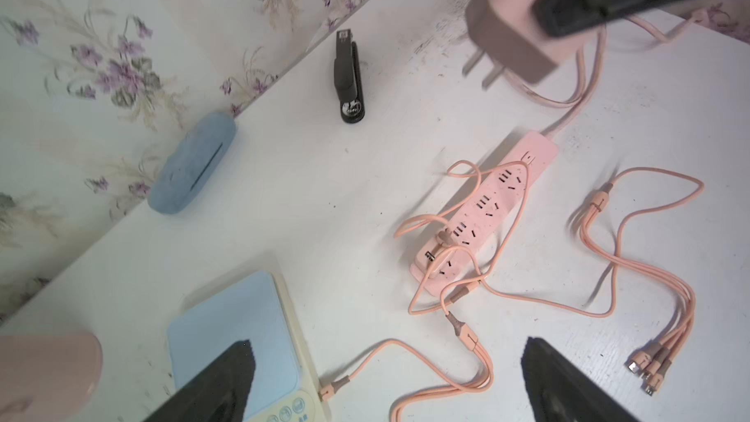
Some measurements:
1. To center the gripper on the black stapler seen at (x=349, y=83), go left or right? Reply in plain English.
It's left for the black stapler seen at (x=349, y=83).
2. How far ahead of the fingertips is the black stapler seen at (x=349, y=83), measured along the gripper's pointing direction? Reply in plain English.
Something like 33.5 centimeters.
3. What is the depth gap between the gripper fingertips and the pink power strip seen at (x=490, y=211), along the approach direction only? Reply in plain English.
21.7 centimeters more.
4. Please find the distance between the blue case seen at (x=191, y=163) and the gripper's fingertips. Reply in plain English.
Around 41.4 centimeters to the blue case seen at (x=191, y=163).
5. How far apart sideways are the gripper tips and the pink power strip seen at (x=490, y=211), and in what direction? Reply in plain English.
Estimate: 11.7 centimeters to the right.
